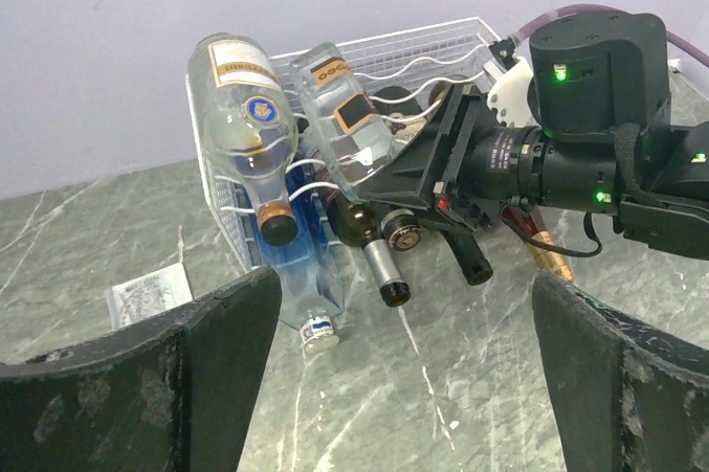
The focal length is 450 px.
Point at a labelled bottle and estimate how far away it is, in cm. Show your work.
Position in the image: (244, 124)
Opposite edges: (204, 152), (294, 126)
Apparent span = √((294 - 204)² + (152 - 126)²) = 94 px
Actual span ≈ 8.7 cm
Depth = focal length × actual span / apparent span = 450 × 8.7 / 94 = 41.6 cm
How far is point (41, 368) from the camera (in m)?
0.06
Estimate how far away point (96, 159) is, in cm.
58.8
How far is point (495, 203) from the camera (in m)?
0.37
